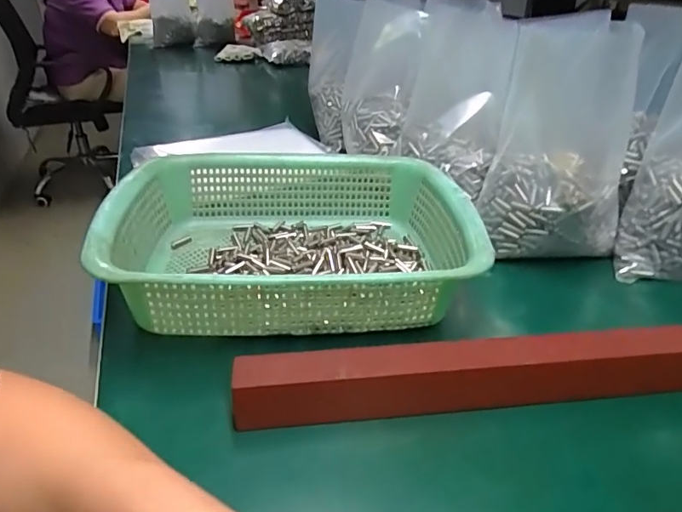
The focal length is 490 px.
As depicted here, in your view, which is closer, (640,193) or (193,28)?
(640,193)

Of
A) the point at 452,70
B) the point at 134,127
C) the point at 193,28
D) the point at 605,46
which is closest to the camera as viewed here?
the point at 605,46

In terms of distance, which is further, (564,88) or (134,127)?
(134,127)

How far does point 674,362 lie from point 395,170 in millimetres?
292

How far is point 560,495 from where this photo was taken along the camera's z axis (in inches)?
11.09

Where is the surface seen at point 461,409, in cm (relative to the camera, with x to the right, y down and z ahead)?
(7.9, 10.0, 33.1)

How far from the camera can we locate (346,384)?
30.3 cm

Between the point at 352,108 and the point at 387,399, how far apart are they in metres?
0.43

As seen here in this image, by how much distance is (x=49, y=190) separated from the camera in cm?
211.9

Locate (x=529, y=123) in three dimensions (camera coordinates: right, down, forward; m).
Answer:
(0.195, -0.138, 0.500)

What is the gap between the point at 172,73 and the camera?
4.513ft

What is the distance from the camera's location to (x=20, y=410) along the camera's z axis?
0.26 m

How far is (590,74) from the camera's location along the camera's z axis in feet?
1.54

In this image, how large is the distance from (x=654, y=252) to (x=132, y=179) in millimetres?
476

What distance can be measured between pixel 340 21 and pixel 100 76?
5.356 feet

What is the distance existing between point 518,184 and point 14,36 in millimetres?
1867

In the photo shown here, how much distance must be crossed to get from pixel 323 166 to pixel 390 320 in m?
0.20

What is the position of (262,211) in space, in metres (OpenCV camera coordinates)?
(-0.083, -0.048, 0.518)

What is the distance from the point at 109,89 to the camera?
6.571ft

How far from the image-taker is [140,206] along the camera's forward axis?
434 mm

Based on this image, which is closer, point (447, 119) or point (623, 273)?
point (623, 273)

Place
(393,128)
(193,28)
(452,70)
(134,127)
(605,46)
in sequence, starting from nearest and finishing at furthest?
(605,46) → (452,70) → (393,128) → (134,127) → (193,28)

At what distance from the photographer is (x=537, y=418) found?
325 millimetres
